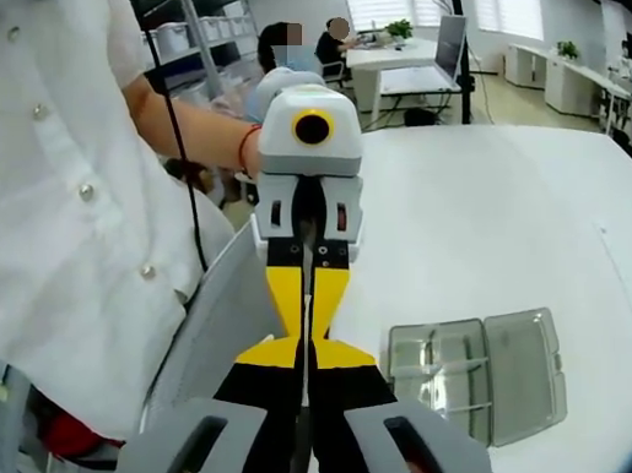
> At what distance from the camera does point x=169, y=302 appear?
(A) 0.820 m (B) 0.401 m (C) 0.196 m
(C) 0.196 m
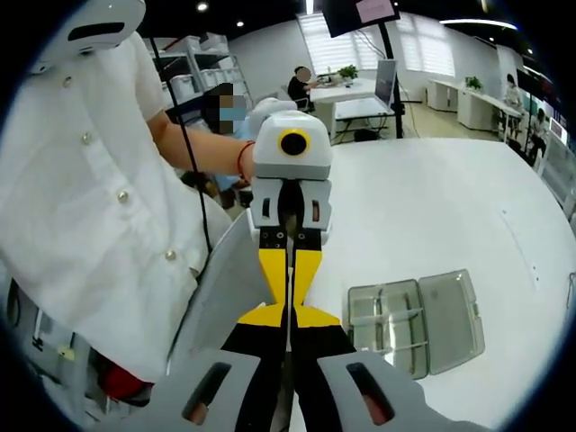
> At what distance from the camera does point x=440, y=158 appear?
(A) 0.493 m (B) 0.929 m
(A) 0.493 m
